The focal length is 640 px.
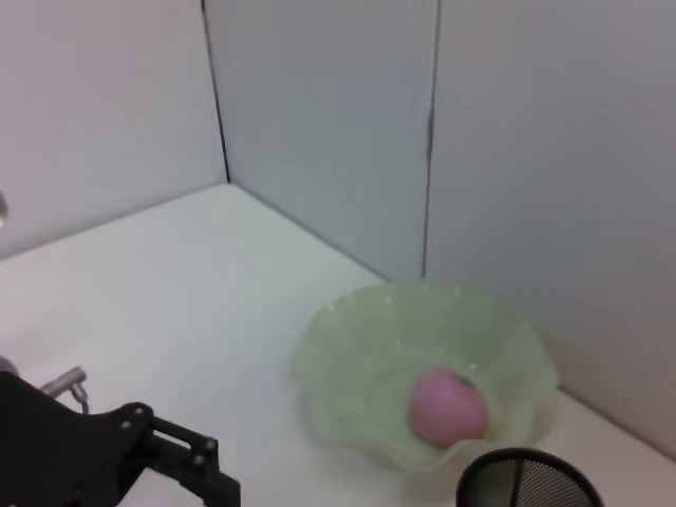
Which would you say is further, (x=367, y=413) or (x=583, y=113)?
(x=367, y=413)

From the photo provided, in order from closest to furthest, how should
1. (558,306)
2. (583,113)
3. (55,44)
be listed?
(583,113), (558,306), (55,44)

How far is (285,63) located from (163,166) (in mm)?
259

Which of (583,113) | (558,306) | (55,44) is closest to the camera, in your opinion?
(583,113)

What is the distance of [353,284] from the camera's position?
2.350ft

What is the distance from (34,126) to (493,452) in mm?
640

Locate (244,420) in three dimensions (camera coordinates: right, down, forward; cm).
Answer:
(-8.6, 14.3, 55.2)

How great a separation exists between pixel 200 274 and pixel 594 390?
43.6cm

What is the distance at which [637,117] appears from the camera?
422 millimetres

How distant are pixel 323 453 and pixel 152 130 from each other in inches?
20.31

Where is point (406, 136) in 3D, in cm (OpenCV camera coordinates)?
(5.8, -11.2, 60.5)

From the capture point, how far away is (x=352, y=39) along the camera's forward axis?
0.61 m

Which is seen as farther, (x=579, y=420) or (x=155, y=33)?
(x=155, y=33)

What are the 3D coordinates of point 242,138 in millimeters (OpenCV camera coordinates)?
(-139, -158, 868)

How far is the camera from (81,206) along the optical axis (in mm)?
830

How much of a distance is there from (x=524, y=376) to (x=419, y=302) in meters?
0.13

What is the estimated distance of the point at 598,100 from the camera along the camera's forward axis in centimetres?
43.9

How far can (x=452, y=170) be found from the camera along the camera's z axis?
0.57m

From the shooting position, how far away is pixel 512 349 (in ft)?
1.84

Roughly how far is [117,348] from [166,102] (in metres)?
0.36

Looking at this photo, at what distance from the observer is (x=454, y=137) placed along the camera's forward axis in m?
0.56

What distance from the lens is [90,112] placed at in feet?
2.58

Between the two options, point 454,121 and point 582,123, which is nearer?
point 582,123
